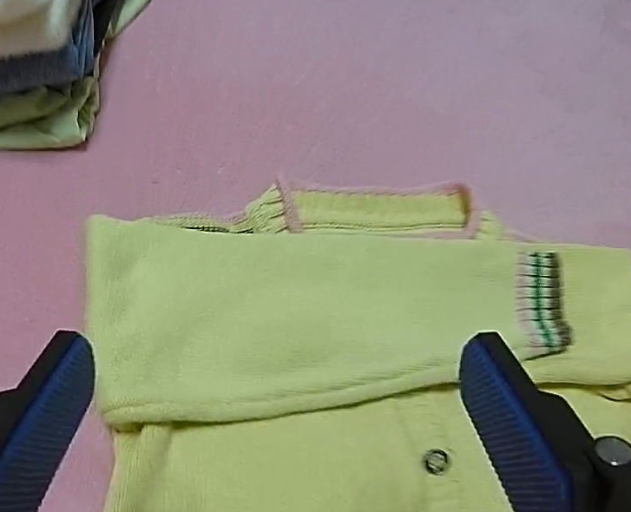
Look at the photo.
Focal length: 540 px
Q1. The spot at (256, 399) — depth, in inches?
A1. 10.0 in

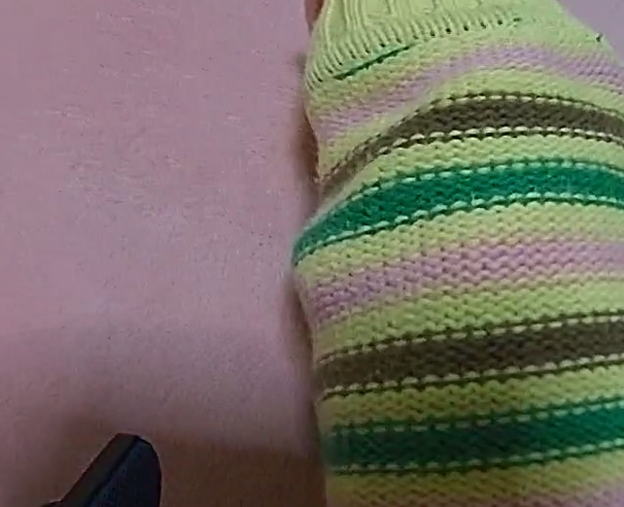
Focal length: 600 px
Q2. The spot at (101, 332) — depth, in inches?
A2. 4.9 in

